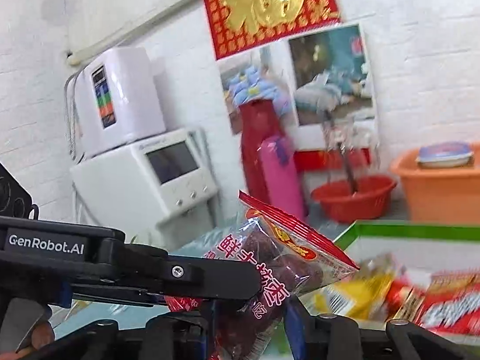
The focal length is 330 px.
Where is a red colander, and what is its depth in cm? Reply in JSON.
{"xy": [343, 206], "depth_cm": 57.1}
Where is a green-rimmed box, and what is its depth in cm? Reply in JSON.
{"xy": [433, 248], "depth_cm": 34.5}
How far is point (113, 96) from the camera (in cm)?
73.1
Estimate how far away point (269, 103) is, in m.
0.645
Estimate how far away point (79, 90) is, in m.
0.789
